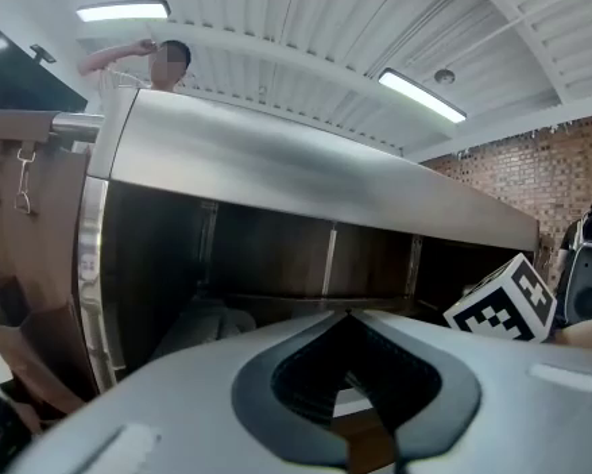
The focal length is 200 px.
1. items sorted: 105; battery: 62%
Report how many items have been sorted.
105 items
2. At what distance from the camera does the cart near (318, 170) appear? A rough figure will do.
0.16 meters.
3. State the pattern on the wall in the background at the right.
Brown brickwork
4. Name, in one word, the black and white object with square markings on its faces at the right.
Cube
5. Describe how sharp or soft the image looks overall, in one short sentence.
The image looks somewhat soft, with little fine detail.
